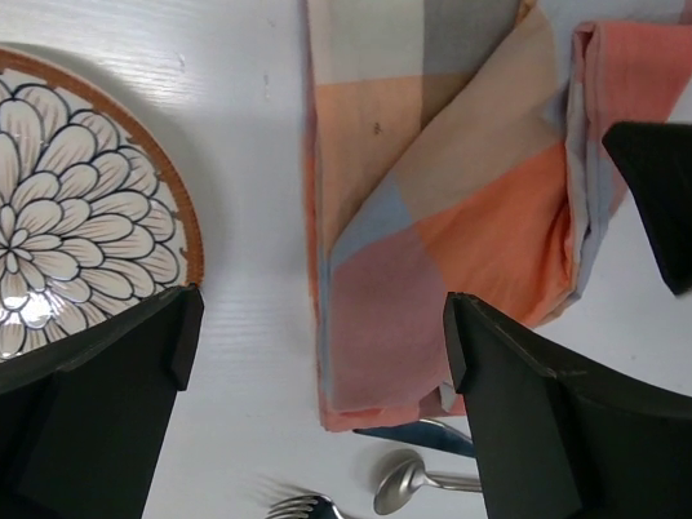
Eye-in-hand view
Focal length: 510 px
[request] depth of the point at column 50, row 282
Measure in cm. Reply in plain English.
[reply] The point at column 50, row 282 is at a depth of 27.7 cm.
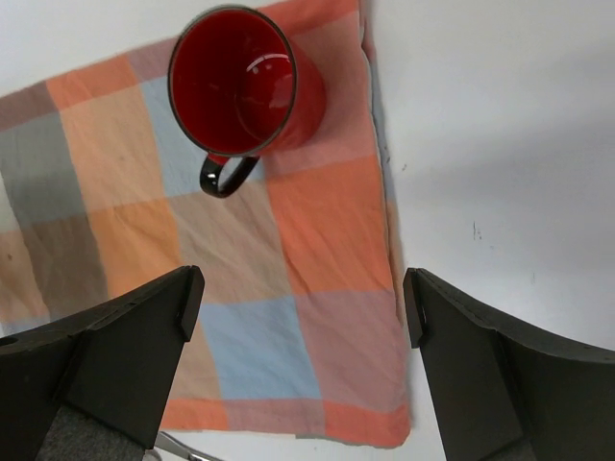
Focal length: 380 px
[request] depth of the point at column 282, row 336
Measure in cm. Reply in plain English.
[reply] The point at column 282, row 336 is at a depth of 34.1 cm.
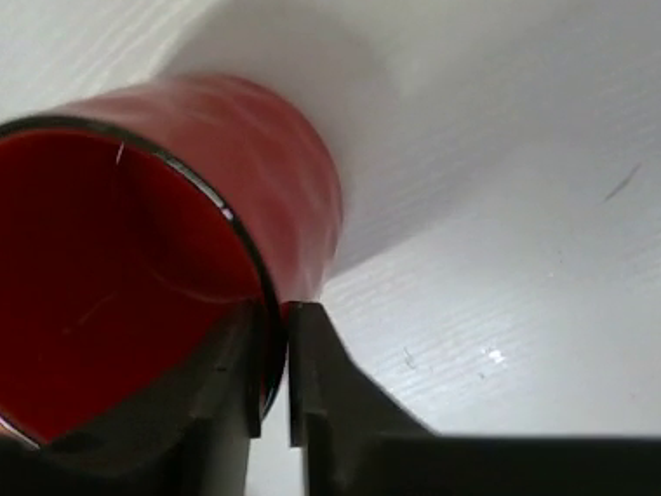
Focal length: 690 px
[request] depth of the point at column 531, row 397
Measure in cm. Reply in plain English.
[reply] The point at column 531, row 397 is at a depth of 22.7 cm.
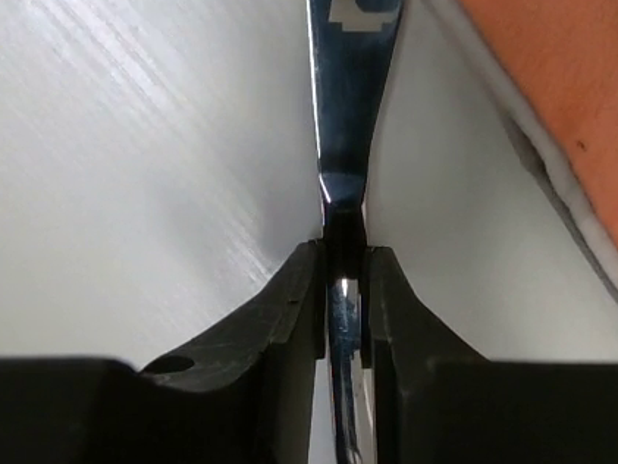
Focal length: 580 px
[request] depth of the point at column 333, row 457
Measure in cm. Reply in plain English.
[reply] The point at column 333, row 457 is at a depth of 18.2 cm.
